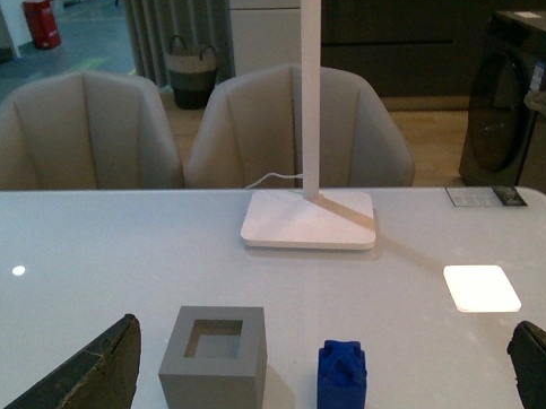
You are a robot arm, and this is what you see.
pixel of the gray cube - column 216, row 366
camera range to the blue block - 0.40 meters
